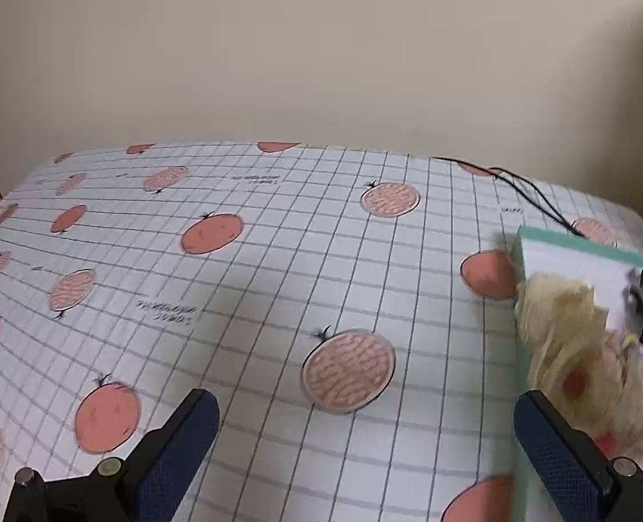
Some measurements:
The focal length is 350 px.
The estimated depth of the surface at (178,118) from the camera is 61 centimetres.
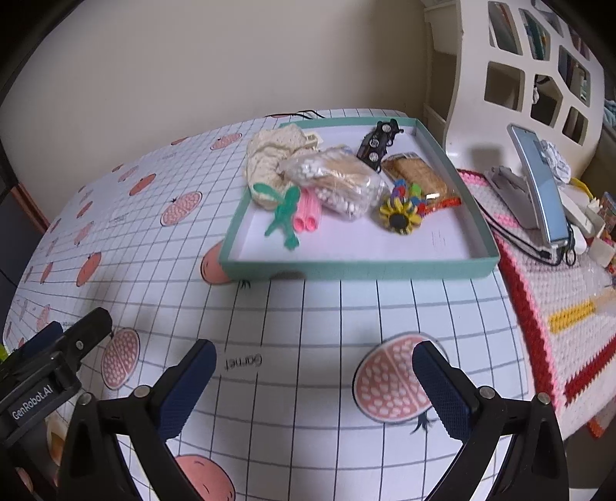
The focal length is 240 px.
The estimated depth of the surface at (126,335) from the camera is 18 centimetres.
